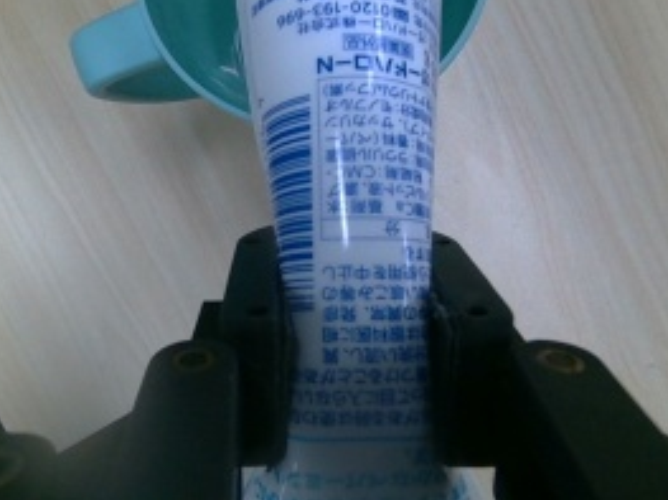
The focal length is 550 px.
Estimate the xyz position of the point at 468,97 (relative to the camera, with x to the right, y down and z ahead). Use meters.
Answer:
(0.055, -0.063, 0.231)

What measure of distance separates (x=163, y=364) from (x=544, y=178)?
0.20m

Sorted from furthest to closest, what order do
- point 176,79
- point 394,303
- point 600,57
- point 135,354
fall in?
point 135,354 > point 600,57 > point 176,79 > point 394,303

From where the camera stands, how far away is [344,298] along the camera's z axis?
0.09 m

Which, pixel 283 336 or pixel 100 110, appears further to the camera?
pixel 100 110

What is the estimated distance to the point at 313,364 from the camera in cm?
8.5

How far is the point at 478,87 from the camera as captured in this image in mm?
230

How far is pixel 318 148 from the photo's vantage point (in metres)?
0.09

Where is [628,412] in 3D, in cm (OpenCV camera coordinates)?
(3.2, 1.8, 6.4)

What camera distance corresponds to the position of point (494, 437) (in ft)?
0.27

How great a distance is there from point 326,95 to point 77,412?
23.4 cm

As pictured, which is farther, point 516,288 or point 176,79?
point 516,288

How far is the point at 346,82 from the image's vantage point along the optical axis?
0.09 meters

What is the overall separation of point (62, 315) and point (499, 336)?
228 millimetres

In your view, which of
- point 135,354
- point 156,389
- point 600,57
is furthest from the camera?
point 135,354

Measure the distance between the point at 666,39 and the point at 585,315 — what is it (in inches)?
4.57

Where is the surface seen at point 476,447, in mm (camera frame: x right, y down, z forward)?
(21, 29, 83)

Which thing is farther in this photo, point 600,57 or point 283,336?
point 600,57

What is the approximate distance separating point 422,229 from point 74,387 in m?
0.23

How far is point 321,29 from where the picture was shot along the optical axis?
0.09 metres

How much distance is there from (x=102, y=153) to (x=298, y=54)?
0.591 ft

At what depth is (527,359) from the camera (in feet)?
0.24

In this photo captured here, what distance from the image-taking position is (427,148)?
0.302 ft
